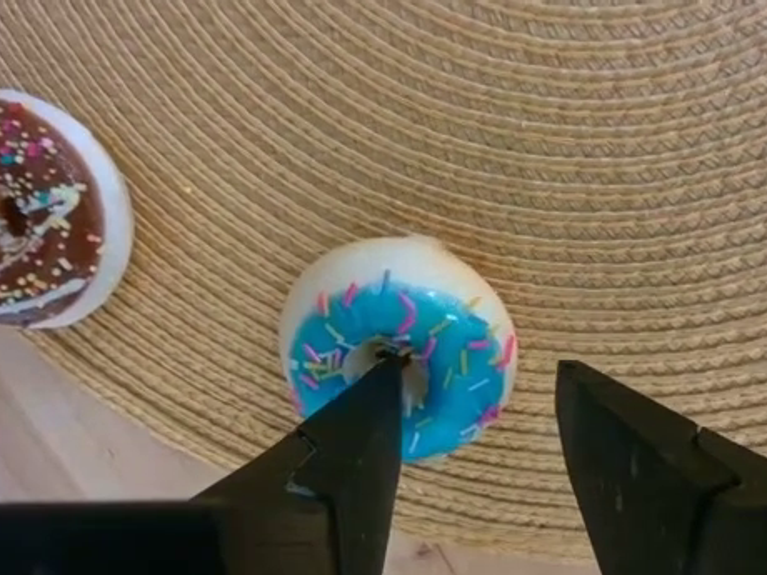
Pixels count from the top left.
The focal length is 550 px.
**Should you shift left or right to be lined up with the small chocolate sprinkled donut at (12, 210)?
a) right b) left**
b

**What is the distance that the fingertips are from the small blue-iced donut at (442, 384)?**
12 mm

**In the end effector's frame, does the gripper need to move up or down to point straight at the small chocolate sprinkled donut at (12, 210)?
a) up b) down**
a

